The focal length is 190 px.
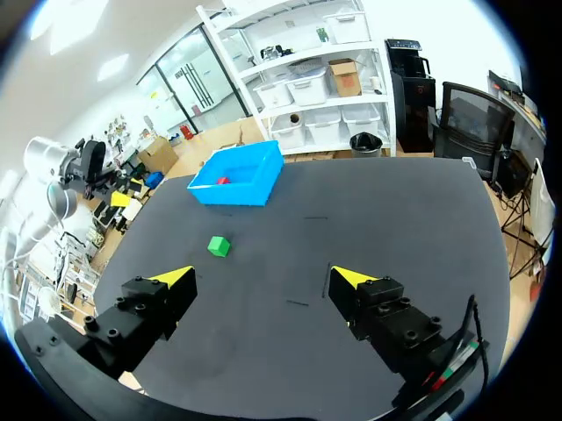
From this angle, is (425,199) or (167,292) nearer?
(167,292)

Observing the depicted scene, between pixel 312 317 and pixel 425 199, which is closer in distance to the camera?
pixel 312 317

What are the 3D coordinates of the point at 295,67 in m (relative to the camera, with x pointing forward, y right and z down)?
(1.172, 0.196, -1.090)

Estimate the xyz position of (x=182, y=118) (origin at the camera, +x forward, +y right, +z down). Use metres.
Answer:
(3.767, -2.130, -2.081)

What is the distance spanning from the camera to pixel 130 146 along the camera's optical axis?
303.8cm

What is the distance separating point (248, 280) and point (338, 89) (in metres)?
1.349

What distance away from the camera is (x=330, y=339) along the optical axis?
190mm

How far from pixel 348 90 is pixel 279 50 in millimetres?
656

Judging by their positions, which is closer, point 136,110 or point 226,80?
point 226,80

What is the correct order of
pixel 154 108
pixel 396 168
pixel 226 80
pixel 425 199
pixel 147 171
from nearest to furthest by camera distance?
pixel 425 199
pixel 396 168
pixel 226 80
pixel 147 171
pixel 154 108

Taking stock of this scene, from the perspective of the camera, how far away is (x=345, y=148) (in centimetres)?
144.2

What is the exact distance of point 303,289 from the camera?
10.16 inches

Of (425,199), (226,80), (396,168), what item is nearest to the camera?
(425,199)

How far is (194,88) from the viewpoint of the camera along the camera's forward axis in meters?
3.150

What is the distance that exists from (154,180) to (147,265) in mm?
2872

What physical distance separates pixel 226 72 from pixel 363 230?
372.9 cm

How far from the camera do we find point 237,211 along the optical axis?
0.440 meters

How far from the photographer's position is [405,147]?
1.281 metres

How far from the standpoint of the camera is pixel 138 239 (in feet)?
1.793

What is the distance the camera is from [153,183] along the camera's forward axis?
107.68 inches

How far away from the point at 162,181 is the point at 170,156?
504 mm

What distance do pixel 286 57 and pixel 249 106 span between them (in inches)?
21.75

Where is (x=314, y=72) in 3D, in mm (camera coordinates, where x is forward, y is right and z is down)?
(1078, 322, -973)
